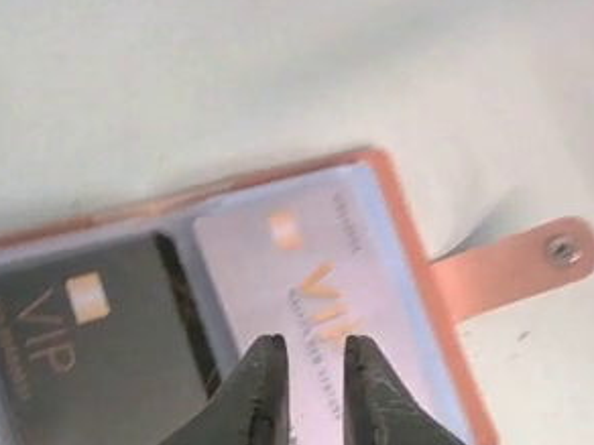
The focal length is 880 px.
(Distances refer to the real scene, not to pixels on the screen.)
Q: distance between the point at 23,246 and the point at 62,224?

1.4 cm

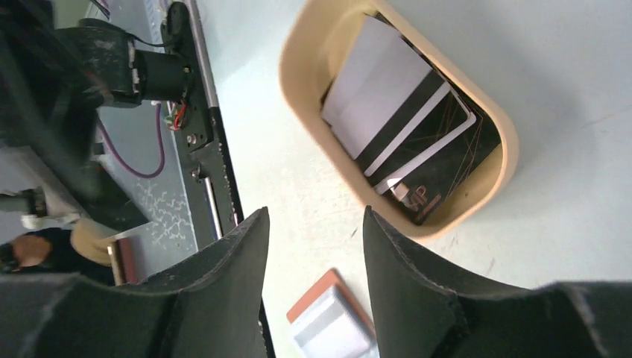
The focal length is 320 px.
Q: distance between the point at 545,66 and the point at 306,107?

16.9 cm

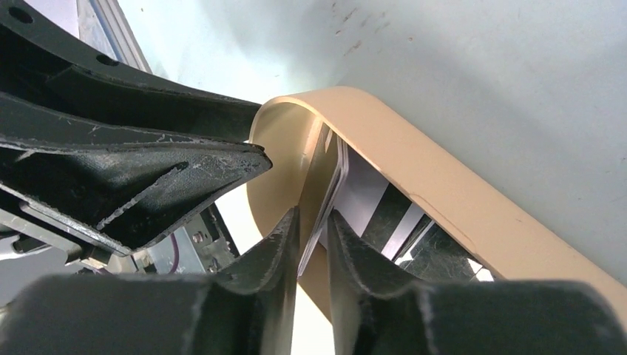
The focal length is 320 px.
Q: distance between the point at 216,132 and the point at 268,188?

4.4 cm

